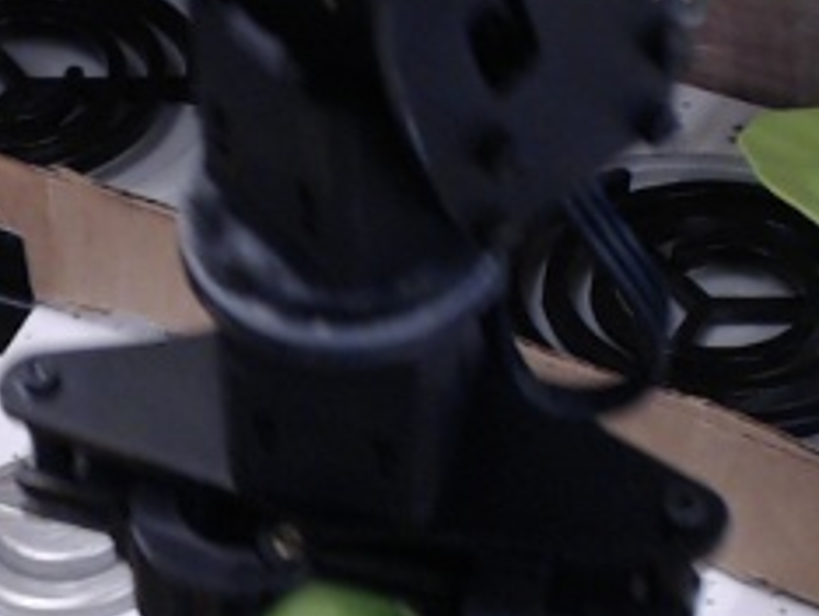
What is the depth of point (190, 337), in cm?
30.7
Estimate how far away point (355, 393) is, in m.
0.27
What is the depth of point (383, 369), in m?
0.26
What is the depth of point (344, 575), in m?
0.31
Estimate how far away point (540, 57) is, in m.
0.22
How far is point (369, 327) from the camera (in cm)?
24.7
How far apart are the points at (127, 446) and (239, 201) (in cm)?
5.3
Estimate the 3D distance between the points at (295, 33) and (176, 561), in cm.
9.8
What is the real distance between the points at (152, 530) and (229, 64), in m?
0.09
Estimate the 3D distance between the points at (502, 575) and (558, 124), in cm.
8.0
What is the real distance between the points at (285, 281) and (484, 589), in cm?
6.5
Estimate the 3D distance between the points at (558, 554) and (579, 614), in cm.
1.2
